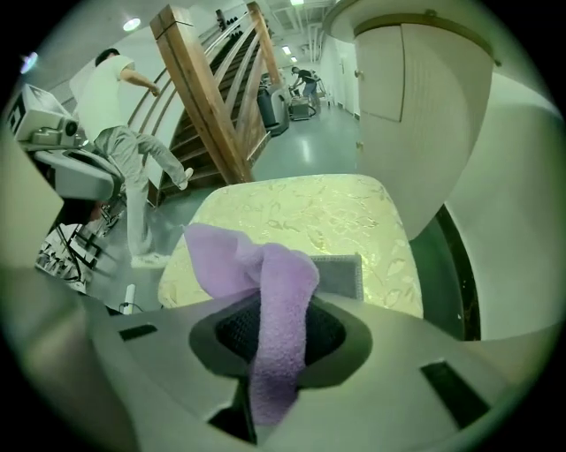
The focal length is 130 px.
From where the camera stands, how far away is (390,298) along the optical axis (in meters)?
0.085

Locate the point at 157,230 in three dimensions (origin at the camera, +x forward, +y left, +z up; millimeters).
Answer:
(1035, 1226, -62)

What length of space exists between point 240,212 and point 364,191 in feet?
0.588

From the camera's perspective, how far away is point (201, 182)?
114.8 cm

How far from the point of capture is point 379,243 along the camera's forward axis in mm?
116

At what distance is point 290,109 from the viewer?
2.002m

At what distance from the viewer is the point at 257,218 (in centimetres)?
17.5

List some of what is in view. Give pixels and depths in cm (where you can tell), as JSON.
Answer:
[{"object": "wooden staircase", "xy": [209, 97]}, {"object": "cloth", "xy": [265, 299]}, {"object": "person", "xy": [133, 140]}, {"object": "seat", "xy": [302, 220], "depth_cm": 15.6}]

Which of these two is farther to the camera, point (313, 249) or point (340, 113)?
point (340, 113)

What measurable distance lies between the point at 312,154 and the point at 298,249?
127.1 centimetres

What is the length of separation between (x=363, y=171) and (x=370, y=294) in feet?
1.500

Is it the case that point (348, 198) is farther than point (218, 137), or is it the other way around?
point (218, 137)

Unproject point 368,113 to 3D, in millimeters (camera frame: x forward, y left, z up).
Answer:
(264, -239, 308)

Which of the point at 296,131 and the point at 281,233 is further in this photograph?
the point at 296,131

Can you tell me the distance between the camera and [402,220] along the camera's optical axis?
1.233 feet

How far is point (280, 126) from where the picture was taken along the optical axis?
166.1 centimetres

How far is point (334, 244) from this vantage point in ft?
0.417

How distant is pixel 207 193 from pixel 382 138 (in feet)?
4.260
